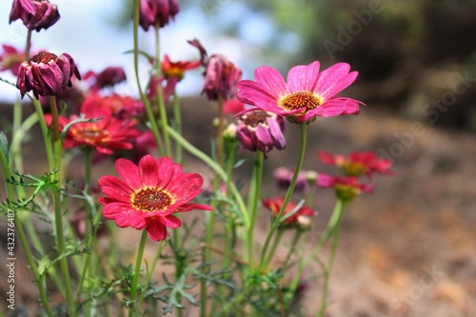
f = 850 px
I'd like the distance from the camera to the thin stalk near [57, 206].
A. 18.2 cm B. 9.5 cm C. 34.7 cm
C. 34.7 cm
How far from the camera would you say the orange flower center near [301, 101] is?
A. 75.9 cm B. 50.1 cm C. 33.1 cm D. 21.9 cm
C. 33.1 cm
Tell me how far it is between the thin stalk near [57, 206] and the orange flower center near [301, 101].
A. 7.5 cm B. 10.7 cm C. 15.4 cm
B. 10.7 cm
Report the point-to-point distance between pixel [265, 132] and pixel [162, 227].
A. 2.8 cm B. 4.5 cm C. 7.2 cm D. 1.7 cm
C. 7.2 cm
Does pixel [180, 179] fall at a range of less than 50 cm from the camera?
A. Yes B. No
A. Yes
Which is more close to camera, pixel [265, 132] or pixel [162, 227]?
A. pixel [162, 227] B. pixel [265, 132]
A. pixel [162, 227]
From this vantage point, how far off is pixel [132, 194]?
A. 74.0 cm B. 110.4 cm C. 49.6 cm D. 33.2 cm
D. 33.2 cm
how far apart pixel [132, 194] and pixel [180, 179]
1.9 cm
